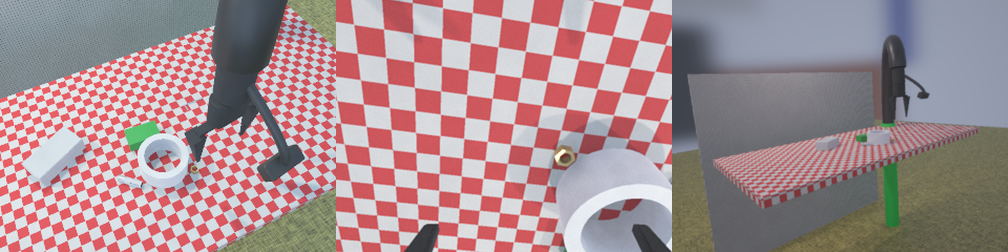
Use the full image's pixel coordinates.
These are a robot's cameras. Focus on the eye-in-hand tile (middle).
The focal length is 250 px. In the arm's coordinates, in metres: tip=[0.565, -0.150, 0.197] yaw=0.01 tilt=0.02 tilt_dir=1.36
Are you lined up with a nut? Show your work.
Nut: pixel (566, 159)
Going straight down, the gripper lands at: (528, 128)
Error right in the image: about 0.035 m
Error up in the image: about -0.030 m
Image right, in the arm's axes = (cos(yaw), sin(yaw)) = (cos(0.01), sin(0.01)) = (1.000, 0.010)
Image up, in the arm's axes = (-sin(yaw), cos(yaw)) = (-0.010, 1.000)
Move = error right * image right + error up * image up = 0.035 * (1.000, 0.010) + (-0.030) * (-0.010, 1.000) = (0.035, -0.030) m
Goal = tip + move = (0.565, -0.150) + (0.035, -0.030) = (0.600, -0.180) m
Distance to move = sqrt(0.035^2 + (-0.030)^2) = 0.046 m
Lined up (within 0.02 m)? 0.046 >= 0.02, so no
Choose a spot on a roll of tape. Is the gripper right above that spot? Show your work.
Roll of tape: pixel (614, 235)
Going straight down, the gripper lands at: (528, 128)
Error right in the image: about 0.087 m
Error up in the image: about -0.108 m
Image right, in the arm's axes = (cos(yaw), sin(yaw)) = (cos(0.01), sin(0.01)) = (1.000, 0.010)
Image up, in the arm's axes = (-sin(yaw), cos(yaw)) = (-0.010, 1.000)
Move = error right * image right + error up * image up = 0.087 * (1.000, 0.010) + (-0.108) * (-0.010, 1.000) = (0.088, -0.107) m
Goal = tip + move = (0.565, -0.150) + (0.088, -0.107) = (0.653, -0.257) m
Distance to move = sqrt(0.088^2 + (-0.107)^2) = 0.139 m
Lined up (within 0.02 m)? 0.139 >= 0.02, so no
